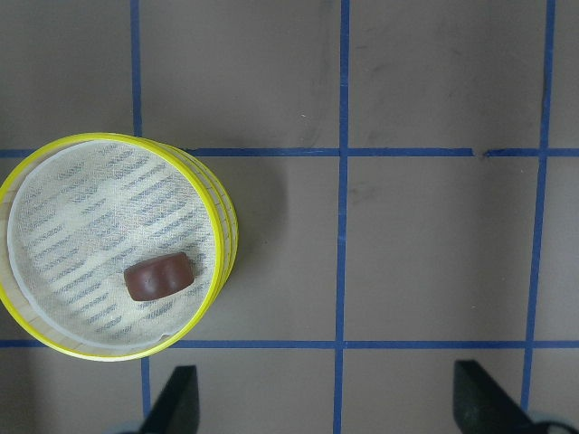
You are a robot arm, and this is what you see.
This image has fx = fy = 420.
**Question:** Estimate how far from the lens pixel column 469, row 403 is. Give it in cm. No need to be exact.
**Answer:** 13 centimetres.

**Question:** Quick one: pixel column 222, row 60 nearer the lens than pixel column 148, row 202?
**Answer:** No.

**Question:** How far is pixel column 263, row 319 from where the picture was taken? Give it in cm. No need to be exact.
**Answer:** 52 centimetres.

